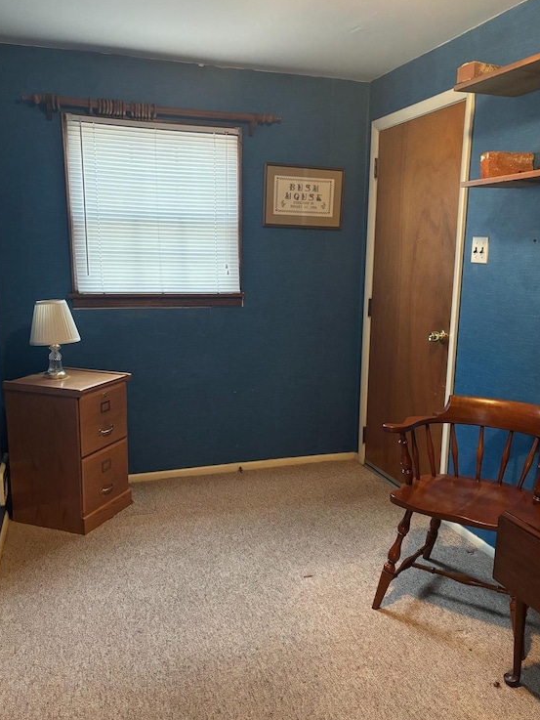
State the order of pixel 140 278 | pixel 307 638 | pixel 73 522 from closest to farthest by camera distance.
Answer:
pixel 307 638 → pixel 73 522 → pixel 140 278

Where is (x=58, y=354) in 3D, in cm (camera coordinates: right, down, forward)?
(-105, -3, 290)

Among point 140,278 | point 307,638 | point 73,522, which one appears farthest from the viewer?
point 140,278

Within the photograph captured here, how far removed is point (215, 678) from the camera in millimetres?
1808

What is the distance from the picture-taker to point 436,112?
113 inches

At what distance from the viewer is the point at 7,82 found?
9.58ft

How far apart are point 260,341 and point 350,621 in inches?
71.5

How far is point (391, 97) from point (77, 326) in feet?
7.04

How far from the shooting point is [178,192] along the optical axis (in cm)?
325

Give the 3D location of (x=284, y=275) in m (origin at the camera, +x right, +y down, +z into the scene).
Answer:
(0.09, -0.51, 3.51)

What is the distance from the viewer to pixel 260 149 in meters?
3.35

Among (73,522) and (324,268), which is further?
(324,268)

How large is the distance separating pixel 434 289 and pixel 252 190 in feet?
3.92

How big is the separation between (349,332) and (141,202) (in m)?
1.47

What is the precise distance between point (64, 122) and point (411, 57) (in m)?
1.81

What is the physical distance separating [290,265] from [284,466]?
4.13ft

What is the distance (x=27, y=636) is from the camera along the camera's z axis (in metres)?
2.01

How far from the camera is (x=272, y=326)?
3532mm

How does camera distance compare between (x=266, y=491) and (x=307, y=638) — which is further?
(x=266, y=491)

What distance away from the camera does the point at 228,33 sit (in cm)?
276

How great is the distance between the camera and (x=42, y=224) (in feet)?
10.1

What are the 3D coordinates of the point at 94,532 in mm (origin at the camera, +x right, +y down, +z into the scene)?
(-843, 829, 2765)

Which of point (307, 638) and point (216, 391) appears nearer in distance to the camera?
point (307, 638)
